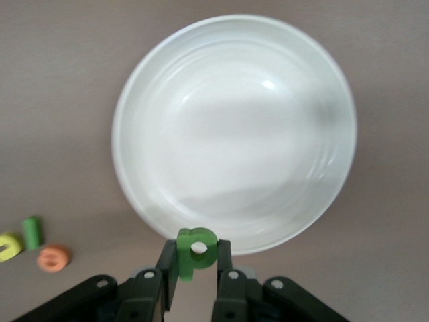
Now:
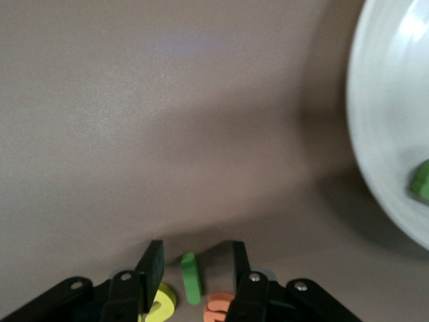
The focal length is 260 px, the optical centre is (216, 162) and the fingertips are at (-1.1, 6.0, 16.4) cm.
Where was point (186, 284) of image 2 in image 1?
[25, 236]
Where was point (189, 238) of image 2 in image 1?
[28, 207]
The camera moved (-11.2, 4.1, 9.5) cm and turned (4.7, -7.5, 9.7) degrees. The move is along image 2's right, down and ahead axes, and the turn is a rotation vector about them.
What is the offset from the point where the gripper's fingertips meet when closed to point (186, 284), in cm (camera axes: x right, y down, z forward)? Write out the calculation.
Match in image 1: (25, 236)
Lens distortion: small
With the camera's turn undone = (25, 236) rotated by (-4.7, 7.5, -9.7) degrees = (84, 280)
Shift in x = 84 - 186 = -102 px
Pixels from centre = 84 - 216 = -132 px
Depth = (focal length * move right - pixels from centre * move ahead) / shift = (260 * (-11.2) - (-132) * 9.5) / (-102) = (-2912 - (-1254)) / (-102) = -1658 / (-102) = 16.3 cm
Right of the camera = (x - centre x) * depth / focal length = (186 - 216) * 16.3 / 260 = -1.9 cm
Down from the camera = (y - centre y) * depth / focal length = (284 - 162) * 16.3 / 260 = 7.6 cm
From the fingertips = (right, down, depth) - fingertips = (-1.9, 7.6, 16.3) - (-1.1, 6.0, 16.4) = (-0.8, 1.6, -0.1) cm
Between the fingers? maybe
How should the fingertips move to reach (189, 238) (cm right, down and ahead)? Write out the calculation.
Match in image 1: (28, 207)
Lens distortion: small
With the camera's turn undone = (28, 207) rotated by (-4.7, 7.5, -9.7) degrees = (83, 252)
Shift in x = 83 - 189 = -106 px
Pixels from centre = 83 - 216 = -133 px
Depth = (focal length * move right - pixels from centre * move ahead) / shift = (260 * (-11.2) - (-133) * 9.5) / (-106) = (-2912 - (-1263.5)) / (-106) = -1648.5 / (-106) = 15.6 cm
Right of the camera = (x - centre x) * depth / focal length = (189 - 216) * 15.6 / 260 = -1.6 cm
Down from the camera = (y - centre y) * depth / focal length = (238 - 162) * 15.6 / 260 = 4.6 cm
From the fingertips = (right, down, depth) - fingertips = (-1.6, 4.6, 15.6) - (-1.1, 6.0, 16.4) = (-0.5, -1.4, -0.8) cm
Between the fingers? maybe
